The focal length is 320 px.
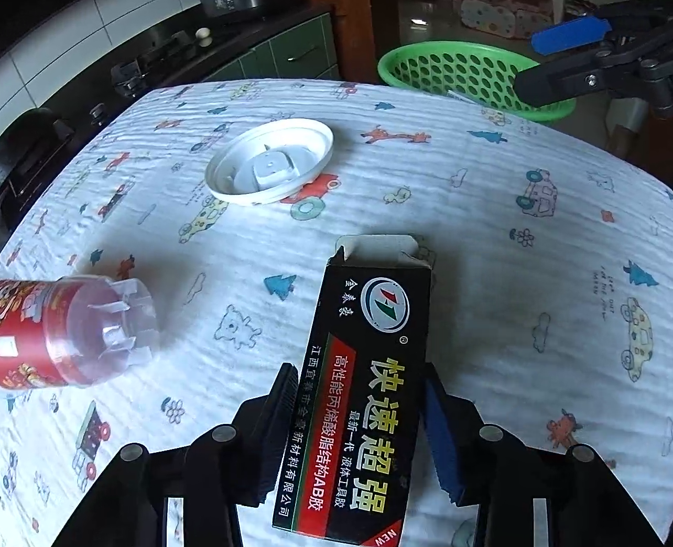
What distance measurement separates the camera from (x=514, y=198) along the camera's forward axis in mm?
183

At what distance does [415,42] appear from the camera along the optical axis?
2480 millimetres

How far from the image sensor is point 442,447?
0.075 m

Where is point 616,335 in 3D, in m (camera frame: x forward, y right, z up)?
(0.123, 0.149, -0.031)

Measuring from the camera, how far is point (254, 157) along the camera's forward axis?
9.52 inches

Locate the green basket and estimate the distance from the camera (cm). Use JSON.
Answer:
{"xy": [408, 59], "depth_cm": 41.7}

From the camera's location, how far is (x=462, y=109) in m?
0.250

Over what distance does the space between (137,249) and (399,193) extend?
195 millimetres

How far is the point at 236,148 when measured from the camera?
24.2 centimetres

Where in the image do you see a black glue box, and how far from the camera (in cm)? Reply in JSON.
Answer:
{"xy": [371, 386], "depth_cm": 10.5}

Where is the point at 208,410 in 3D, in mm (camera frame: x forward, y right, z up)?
(140, -64, -66)

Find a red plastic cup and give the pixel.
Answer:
(31, 329)

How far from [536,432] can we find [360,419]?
83mm

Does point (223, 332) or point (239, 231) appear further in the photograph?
point (239, 231)

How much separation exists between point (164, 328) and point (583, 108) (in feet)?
8.843

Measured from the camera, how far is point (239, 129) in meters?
0.282

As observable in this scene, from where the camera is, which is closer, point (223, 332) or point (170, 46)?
point (223, 332)

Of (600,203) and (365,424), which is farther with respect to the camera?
(600,203)

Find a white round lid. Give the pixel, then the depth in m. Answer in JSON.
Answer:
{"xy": [272, 161], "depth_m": 0.225}

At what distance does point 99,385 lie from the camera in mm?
155

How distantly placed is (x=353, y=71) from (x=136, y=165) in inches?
41.29
